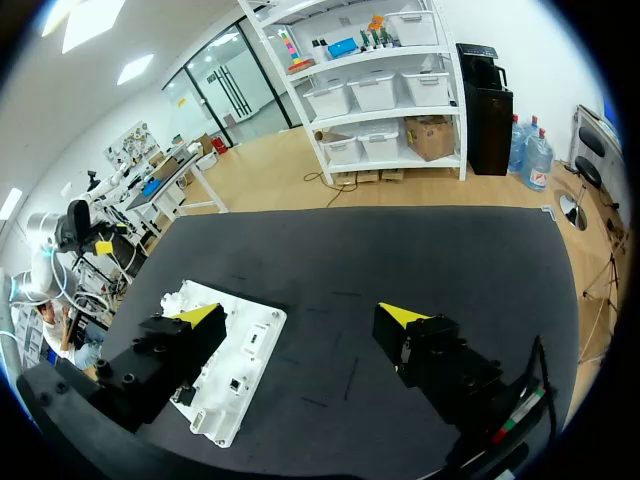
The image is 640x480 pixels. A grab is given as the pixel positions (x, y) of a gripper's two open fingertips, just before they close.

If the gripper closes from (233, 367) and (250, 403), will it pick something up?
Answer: Yes

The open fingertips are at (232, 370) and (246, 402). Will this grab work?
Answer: Yes

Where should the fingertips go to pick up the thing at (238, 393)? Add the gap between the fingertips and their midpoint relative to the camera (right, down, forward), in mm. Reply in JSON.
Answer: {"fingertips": [[234, 367], [246, 405]], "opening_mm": 64, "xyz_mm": [-98, 215, 232]}

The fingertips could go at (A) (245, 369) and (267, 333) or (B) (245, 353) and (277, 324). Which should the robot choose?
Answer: B

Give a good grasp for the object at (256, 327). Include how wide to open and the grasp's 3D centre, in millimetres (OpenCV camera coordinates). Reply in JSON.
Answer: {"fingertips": [[247, 329], [278, 350]], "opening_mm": 67, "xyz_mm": [-68, 153, 275]}

